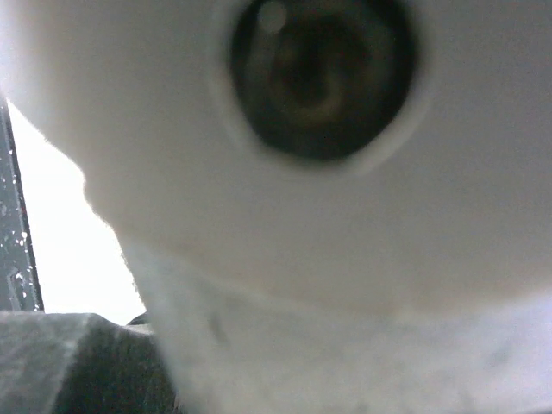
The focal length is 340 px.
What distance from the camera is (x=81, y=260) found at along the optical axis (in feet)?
0.84

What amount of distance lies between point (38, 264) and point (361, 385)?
0.971 ft

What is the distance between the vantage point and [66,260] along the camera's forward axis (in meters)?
0.26

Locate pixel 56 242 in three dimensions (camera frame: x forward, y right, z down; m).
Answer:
(0.259, -0.170, 0.026)

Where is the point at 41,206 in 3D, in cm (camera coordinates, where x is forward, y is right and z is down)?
(26.3, -18.5, -0.2)

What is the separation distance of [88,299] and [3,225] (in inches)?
3.63

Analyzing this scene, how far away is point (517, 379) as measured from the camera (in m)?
0.03

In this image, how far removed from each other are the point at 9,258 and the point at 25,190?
0.05 metres

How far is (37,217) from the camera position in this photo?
26.2 cm

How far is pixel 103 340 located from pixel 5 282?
0.977 feet

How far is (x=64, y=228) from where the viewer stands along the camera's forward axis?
0.853 ft

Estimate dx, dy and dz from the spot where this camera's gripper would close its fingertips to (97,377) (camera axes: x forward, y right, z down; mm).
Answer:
(-115, -12, -1)

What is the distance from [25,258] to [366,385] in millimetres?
306

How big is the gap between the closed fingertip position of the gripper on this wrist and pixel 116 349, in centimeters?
11.2

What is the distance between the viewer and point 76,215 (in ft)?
0.85

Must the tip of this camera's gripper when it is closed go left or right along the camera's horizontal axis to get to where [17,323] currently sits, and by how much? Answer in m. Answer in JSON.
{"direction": "left", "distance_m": 0.019}

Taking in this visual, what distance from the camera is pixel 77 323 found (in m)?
0.03

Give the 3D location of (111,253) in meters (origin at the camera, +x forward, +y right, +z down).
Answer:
(0.256, -0.126, 0.034)

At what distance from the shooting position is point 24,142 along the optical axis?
10.62 inches

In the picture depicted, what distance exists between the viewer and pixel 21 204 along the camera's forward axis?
265 millimetres
